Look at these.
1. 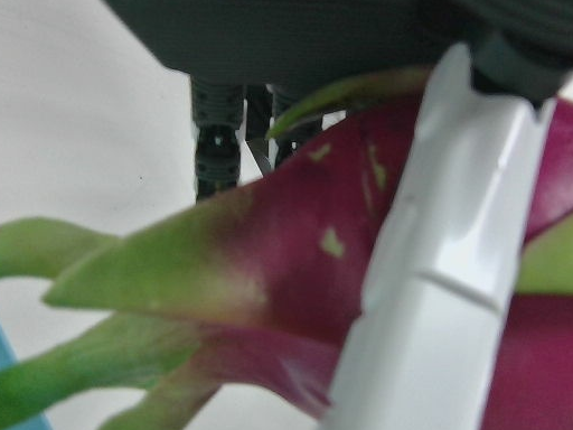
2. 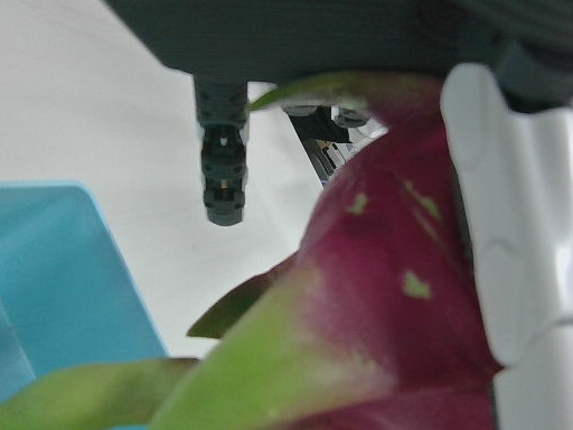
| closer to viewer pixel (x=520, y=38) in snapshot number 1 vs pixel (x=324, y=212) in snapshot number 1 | Pixel (x=520, y=38) in snapshot number 1 |
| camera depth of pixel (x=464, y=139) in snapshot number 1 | 7 cm |
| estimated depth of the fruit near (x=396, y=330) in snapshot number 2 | 9 cm |
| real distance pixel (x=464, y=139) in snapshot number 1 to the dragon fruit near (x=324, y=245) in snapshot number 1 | 3 cm |
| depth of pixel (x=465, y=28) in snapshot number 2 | 8 cm |
